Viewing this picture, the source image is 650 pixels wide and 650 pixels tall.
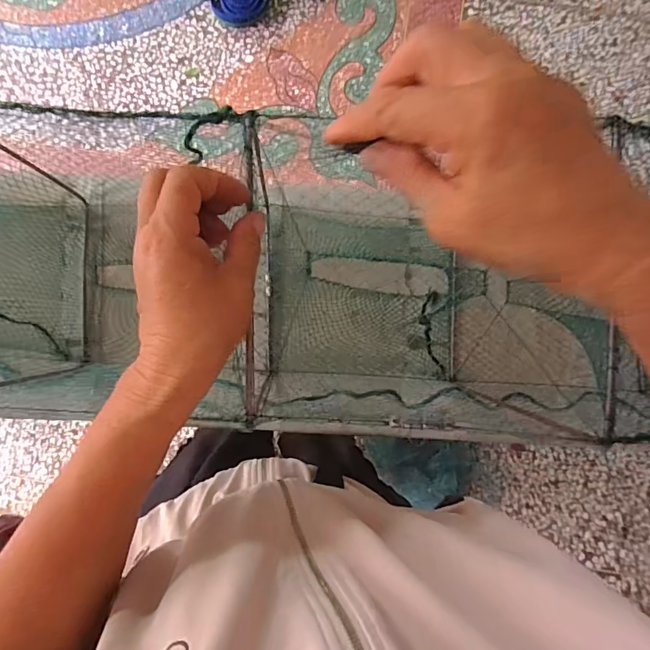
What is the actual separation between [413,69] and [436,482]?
1.100 m

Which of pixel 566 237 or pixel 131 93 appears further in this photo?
pixel 131 93

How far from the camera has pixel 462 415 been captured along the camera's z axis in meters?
0.463

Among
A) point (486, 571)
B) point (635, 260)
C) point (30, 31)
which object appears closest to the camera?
point (635, 260)

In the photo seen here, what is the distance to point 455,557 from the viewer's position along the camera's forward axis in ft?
0.869

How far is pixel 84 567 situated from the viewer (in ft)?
0.731

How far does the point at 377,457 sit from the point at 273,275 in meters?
0.802

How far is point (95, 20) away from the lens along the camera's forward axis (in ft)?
3.877

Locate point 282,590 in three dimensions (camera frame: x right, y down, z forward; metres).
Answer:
(-0.024, 0.137, 0.236)

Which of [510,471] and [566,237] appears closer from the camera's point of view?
[566,237]

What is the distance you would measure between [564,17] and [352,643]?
1.583m

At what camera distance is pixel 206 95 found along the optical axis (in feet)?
3.948

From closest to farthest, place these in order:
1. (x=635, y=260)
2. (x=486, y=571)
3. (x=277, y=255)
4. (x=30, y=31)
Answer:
(x=635, y=260), (x=486, y=571), (x=277, y=255), (x=30, y=31)

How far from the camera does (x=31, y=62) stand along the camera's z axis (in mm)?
1158

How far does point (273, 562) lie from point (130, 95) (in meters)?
1.304

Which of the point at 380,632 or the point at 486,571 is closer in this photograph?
the point at 380,632

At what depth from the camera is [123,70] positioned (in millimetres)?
1184

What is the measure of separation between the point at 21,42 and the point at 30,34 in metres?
0.033

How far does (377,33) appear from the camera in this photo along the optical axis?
1.239 meters

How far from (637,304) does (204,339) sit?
18.2 centimetres

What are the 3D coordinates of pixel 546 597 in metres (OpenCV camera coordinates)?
(0.105, 0.132, 0.234)

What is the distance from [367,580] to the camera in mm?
239

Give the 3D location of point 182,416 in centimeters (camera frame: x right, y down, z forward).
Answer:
(-7.6, 4.8, 23.3)
